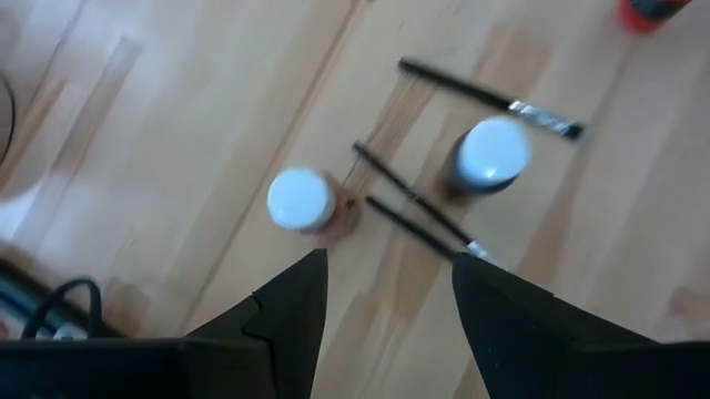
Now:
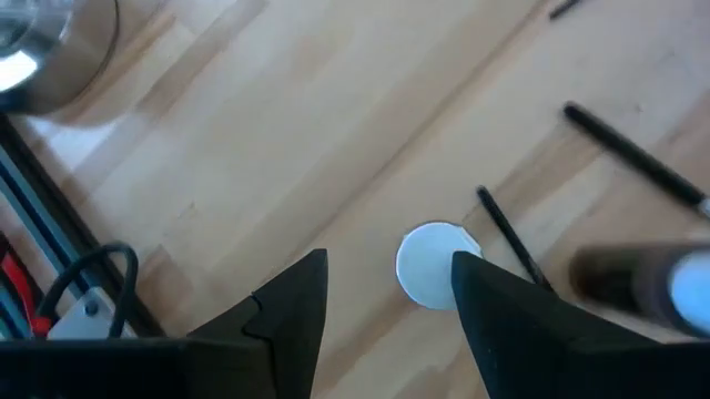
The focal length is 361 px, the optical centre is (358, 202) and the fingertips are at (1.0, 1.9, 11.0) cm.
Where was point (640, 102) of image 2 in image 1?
[453, 43]
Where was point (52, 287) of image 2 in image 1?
[24, 335]
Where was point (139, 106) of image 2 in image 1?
[55, 166]
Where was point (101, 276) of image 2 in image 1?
[66, 316]
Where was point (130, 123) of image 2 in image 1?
[51, 183]
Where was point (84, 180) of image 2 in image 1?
[25, 245]
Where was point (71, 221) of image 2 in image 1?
[25, 282]
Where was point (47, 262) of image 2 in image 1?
[12, 320]
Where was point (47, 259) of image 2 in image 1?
[11, 319]
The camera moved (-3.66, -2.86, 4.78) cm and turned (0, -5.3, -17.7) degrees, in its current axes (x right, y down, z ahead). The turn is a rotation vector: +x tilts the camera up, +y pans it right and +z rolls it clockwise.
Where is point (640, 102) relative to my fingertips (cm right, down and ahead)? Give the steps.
In image 1: (453, 43)
Lens distortion: small
Corrected for the turn = (453, 43) rotated by (0, 5.3, 17.7) degrees = (535, 80)
Shift in x = 535 - 640 = -105 px
Pixels from centre = 535 - 358 = 177 px
Depth = (focal length · move right - pixels from centre · move ahead) / shift = (361 · (-3.66) - 177 · 4.78) / (-105) = (-1321.26 - 846.06) / (-105) = -2167.32 / (-105) = 20.6 cm
Right of the camera ≈ 16.3 cm
Down from the camera ≈ -5.8 cm
From the fingertips = (right, down, depth) - fingertips = (16.3, -5.8, 20.6) - (1.0, 1.9, 11.0) = (15.3, -7.7, 9.6) cm
Between the fingers? no
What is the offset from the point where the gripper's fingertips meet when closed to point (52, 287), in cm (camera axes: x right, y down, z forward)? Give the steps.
In image 1: (24, 335)
Lens distortion: small
Corrected for the turn = (24, 335) rotated by (0, 5.3, 17.7) degrees = (59, 230)
Shift in y = 230 - 287 = -57 px
Pixels from centre = 230 - 202 = 28 px
Depth = (focal length · move down - pixels from centre · move ahead) / shift = (361 · (-2.86) - 28 · 4.78) / (-57) = (-1032.46 - 133.84) / (-57) = -1166.3 / (-57) = 20.5 cm
Right of the camera ≈ -17.6 cm
Down from the camera ≈ 4.9 cm
From the fingertips = (right, down, depth) - fingertips = (-17.6, 4.9, 20.5) - (1.0, 1.9, 11.0) = (-18.6, 3.0, 9.5) cm
Between the fingers? no
